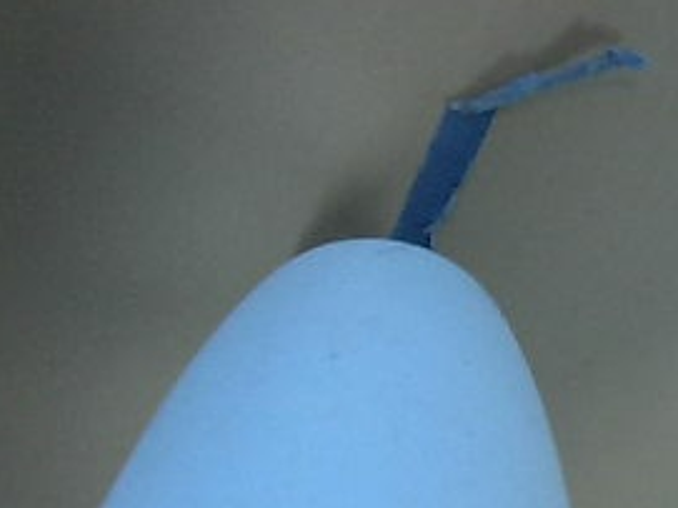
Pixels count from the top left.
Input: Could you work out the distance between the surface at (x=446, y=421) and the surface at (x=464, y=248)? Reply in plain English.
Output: The surface at (x=464, y=248) lies at a distance from the surface at (x=446, y=421) of about 0.090 m.
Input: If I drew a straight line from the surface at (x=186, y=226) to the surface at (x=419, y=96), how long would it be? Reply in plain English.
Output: The real-world distance between the surface at (x=186, y=226) and the surface at (x=419, y=96) is approximately 0.054 m.
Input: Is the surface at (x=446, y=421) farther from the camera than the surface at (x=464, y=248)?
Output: no
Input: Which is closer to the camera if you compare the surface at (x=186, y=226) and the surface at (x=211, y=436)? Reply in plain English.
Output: From the camera's viewpoint, the closer of the surface at (x=186, y=226) and the surface at (x=211, y=436) is the surface at (x=211, y=436).
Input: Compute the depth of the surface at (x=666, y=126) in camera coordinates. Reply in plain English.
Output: The camera is separated from the surface at (x=666, y=126) by 0.240 m.
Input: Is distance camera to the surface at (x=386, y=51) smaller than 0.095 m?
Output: no
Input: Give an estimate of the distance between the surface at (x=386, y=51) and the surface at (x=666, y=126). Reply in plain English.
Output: From the surface at (x=386, y=51) to the surface at (x=666, y=126) it is 0.060 m.
